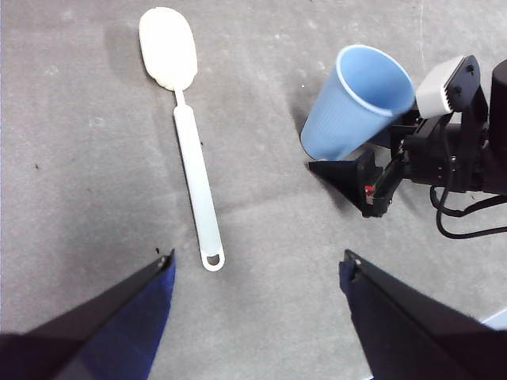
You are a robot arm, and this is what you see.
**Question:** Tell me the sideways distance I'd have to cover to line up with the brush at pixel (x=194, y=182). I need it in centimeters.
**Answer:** 5.8 cm left

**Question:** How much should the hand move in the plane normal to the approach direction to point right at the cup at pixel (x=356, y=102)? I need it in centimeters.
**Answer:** 8.3 cm right / 3.4 cm up

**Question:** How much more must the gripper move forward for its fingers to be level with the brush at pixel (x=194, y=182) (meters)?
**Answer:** 0.190 m

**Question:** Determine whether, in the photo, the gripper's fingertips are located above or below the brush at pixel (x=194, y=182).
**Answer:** below

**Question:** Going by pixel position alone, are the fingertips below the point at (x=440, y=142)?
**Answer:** yes

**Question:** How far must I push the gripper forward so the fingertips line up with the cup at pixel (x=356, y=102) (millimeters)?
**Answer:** 203 mm

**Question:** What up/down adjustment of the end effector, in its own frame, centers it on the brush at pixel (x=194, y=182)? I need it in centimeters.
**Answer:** 3.4 cm down

